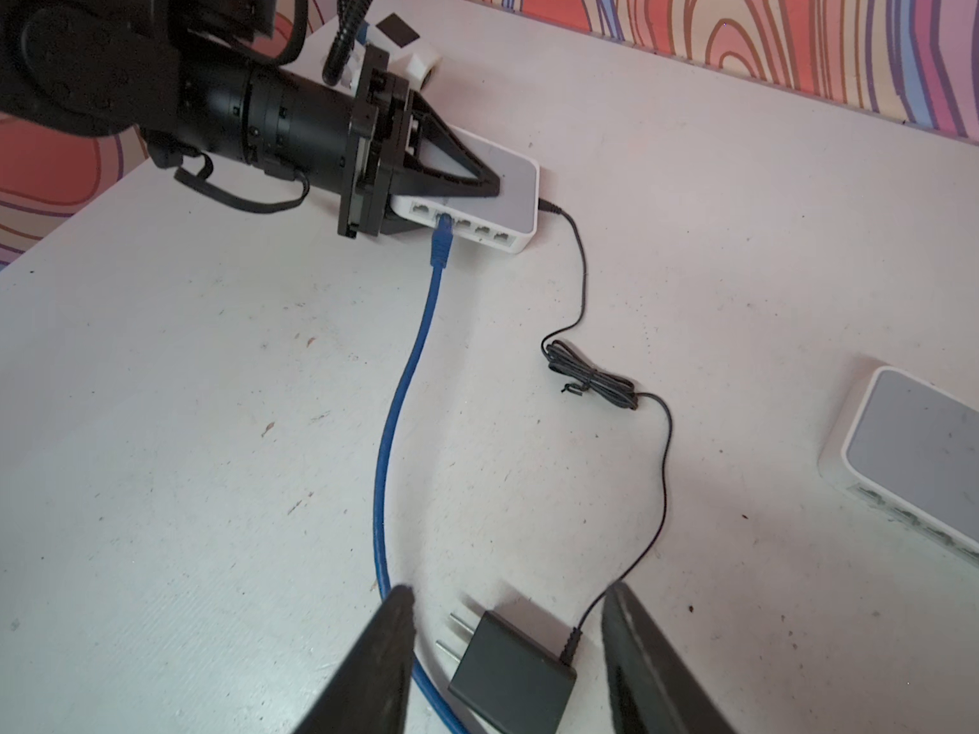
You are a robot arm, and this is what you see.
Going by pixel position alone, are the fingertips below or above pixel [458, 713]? In the shot, the fingertips are above pixel [458, 713].
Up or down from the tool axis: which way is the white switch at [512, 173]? In the gripper frame, pointing straight at the white switch at [512, 173] requires the gripper to move up.
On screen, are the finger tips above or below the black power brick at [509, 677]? In the shot, the finger tips are above the black power brick at [509, 677].
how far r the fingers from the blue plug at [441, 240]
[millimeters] 234 mm, roughly.
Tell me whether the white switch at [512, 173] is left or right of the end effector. Easy: right.
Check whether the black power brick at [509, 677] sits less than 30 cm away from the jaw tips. yes
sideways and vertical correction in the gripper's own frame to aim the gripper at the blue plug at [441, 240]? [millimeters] The sideways and vertical offset from the gripper's axis to the blue plug at [441, 240] is 36 mm to the left and 27 mm up.
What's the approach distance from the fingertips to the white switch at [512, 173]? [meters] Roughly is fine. Approximately 0.28 m.
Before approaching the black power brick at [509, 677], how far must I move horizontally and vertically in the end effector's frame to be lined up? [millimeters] It's 6 mm to the right and 124 mm down in the gripper's frame.
